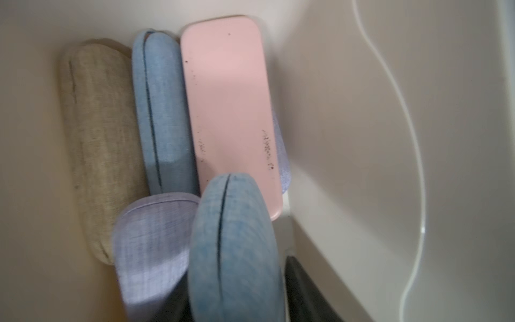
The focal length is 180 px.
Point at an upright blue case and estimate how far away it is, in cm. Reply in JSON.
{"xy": [234, 251], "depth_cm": 6.4}
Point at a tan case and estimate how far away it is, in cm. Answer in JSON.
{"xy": [100, 145], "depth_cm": 12.3}
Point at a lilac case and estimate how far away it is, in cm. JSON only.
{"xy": [150, 245], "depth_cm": 10.8}
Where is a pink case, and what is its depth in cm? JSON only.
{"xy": [231, 111], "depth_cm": 14.7}
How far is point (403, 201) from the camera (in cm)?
10.9
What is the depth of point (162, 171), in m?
0.14
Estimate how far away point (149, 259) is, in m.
0.11
